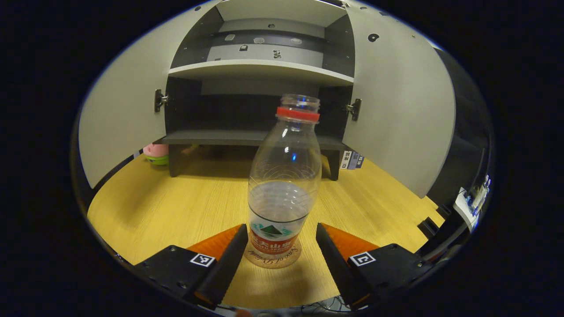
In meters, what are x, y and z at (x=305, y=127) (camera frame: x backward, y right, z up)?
(-0.089, 0.016, 0.025)

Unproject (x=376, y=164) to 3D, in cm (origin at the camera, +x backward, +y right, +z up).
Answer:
(-21.7, 17.5, -0.6)

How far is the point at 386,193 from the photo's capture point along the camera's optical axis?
1.115 ft

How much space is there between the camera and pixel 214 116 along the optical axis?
468 millimetres

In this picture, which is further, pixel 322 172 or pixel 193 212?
pixel 322 172

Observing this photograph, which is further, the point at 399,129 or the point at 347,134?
the point at 347,134

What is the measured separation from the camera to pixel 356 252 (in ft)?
0.24

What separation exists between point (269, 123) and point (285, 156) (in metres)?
0.38

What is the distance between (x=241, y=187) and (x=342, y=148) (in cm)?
25.3

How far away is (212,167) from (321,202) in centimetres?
30.8

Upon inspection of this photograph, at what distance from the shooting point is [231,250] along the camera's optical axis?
0.09 metres

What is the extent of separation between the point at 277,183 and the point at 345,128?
29.4 centimetres

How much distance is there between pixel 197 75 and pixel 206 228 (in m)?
0.42

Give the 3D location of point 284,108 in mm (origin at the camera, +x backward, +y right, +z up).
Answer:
(-86, 2, 40)

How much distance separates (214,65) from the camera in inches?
8.01

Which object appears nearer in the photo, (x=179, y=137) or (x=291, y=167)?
(x=291, y=167)

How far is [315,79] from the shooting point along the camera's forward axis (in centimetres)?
32.4

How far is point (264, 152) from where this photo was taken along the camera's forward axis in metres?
0.10

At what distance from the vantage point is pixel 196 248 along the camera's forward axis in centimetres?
7.5

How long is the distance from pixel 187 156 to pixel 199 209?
0.27 meters

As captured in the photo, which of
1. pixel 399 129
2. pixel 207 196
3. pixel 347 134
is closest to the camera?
pixel 399 129

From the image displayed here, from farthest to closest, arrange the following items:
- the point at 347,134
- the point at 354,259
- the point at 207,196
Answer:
the point at 347,134, the point at 207,196, the point at 354,259

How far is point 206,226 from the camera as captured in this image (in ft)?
0.64
